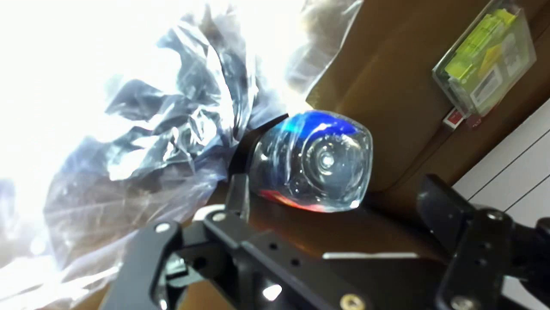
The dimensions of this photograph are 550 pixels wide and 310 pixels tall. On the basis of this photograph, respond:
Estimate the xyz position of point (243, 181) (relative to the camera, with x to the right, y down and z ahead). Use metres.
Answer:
(-0.015, 0.012, 0.145)

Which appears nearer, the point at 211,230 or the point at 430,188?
the point at 211,230

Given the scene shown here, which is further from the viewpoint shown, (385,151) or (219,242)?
(385,151)

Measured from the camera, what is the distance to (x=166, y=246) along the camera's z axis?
0.321 ft

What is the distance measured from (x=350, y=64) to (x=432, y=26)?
0.279ft

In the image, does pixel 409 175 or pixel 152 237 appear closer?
pixel 152 237

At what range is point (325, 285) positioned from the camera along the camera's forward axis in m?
0.07

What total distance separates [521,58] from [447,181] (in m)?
0.19

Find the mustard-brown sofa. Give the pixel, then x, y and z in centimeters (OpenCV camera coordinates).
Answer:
[387, 124], at (12.2, -3.4, 34.6)

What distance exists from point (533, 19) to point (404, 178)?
231 mm

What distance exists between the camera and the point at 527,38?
0.31 metres

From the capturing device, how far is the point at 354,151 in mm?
211

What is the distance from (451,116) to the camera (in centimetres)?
38.1

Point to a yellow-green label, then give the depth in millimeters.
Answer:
[490,64], 307 millimeters

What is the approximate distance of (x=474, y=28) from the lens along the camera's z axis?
29.3 centimetres

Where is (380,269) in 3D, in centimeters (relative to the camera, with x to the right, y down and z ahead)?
(3.0, 3.3, 9.2)

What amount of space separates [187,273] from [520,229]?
122 mm

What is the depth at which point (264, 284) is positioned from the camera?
0.10 metres

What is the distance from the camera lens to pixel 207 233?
0.11 meters
